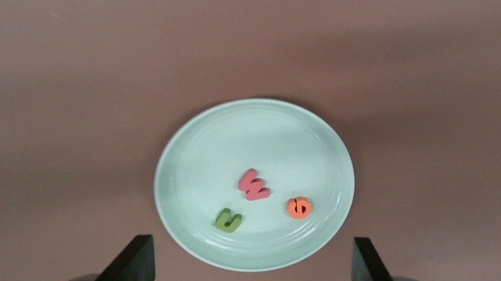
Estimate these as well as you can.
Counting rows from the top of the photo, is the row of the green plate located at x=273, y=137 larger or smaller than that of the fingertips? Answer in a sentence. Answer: The row number is smaller for the green plate located at x=273, y=137.
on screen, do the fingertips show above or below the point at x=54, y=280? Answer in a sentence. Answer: The fingertips appear above the point at x=54, y=280 in the photo.
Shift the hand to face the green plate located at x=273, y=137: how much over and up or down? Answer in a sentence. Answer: Shift 0.7 centimeters right and 2.3 centimeters up.
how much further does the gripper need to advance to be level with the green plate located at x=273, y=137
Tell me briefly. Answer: Estimated 18.1 centimeters.
